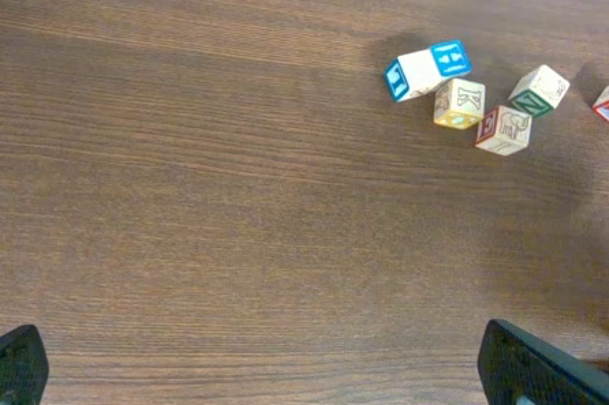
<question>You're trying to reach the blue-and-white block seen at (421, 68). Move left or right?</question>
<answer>right</answer>
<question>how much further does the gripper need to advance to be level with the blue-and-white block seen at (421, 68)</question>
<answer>30.8 centimeters</answer>
